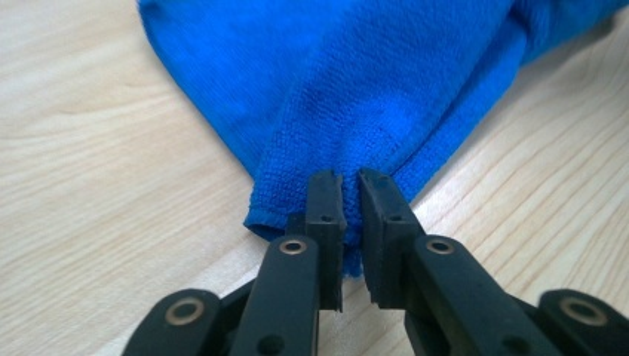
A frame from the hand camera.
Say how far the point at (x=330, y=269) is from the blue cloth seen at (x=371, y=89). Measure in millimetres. Approximately 65 millimetres.
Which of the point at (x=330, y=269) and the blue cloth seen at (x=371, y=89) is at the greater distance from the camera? The blue cloth seen at (x=371, y=89) is the more distant one.
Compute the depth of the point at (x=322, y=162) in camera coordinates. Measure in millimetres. The depth is 103 millimetres.
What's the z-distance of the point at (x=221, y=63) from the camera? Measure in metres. 0.161 metres or so.
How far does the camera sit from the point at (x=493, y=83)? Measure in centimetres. Approximately 13.1 centimetres.
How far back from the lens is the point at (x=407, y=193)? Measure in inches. Close to 4.2 inches.
